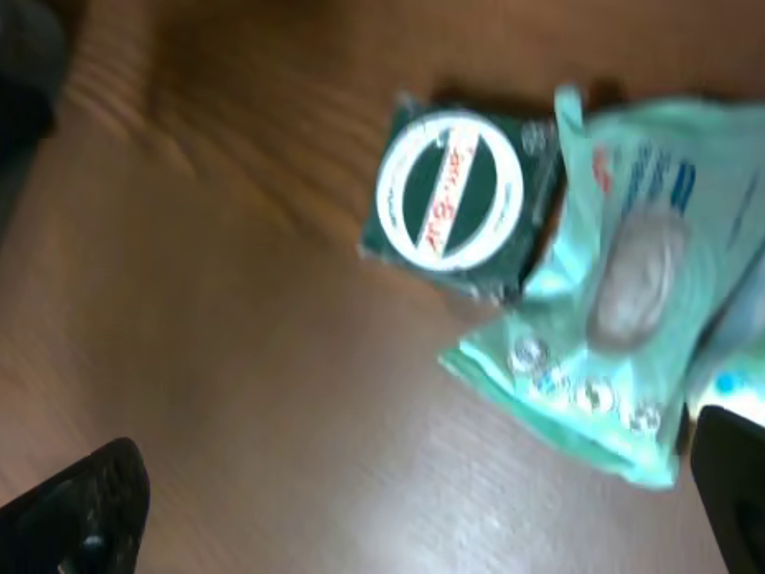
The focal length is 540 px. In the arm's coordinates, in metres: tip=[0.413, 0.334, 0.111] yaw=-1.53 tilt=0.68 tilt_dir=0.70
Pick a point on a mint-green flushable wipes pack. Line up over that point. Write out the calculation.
Mint-green flushable wipes pack: pixel (683, 167)
Where the gripper would land: (522, 405)
Offset right in the image: about 0.049 m
Offset up in the image: about 0.070 m
Image right, in the arm's axes = (cos(yaw), sin(yaw)) = (cos(-1.53), sin(-1.53)) = (0.041, -0.999)
Image up, in the arm's axes = (-sin(yaw), cos(yaw)) = (0.999, 0.041)
Move = offset right * image right + offset up * image up = 0.049 * (0.041, -0.999) + 0.070 * (0.999, 0.041) = (0.072, -0.046) m
Goal = tip + move = (0.413, 0.334) + (0.072, -0.046) = (0.485, 0.288) m
Length of the move = sqrt(0.072^2 + (-0.046)^2) = 0.085 m
Already lined up (within 0.02 m)? 0.085 >= 0.02, so no
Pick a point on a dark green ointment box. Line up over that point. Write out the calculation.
Dark green ointment box: pixel (470, 162)
Where the gripper would land: (522, 405)
Offset right in the image: about -0.019 m
Offset up in the image: about 0.083 m
Image right, in the arm's axes = (cos(yaw), sin(yaw)) = (cos(-1.53), sin(-1.53)) = (0.041, -0.999)
Image up, in the arm's axes = (-sin(yaw), cos(yaw)) = (0.999, 0.041)
Move = offset right * image right + offset up * image up = -0.019 * (0.041, -0.999) + 0.083 * (0.999, 0.041) = (0.082, 0.022) m
Goal = tip + move = (0.413, 0.334) + (0.082, 0.022) = (0.495, 0.356) m
Length of the move = sqrt(0.082^2 + 0.022^2) = 0.085 m
Already lined up (within 0.02 m)? 0.085 >= 0.02, so no
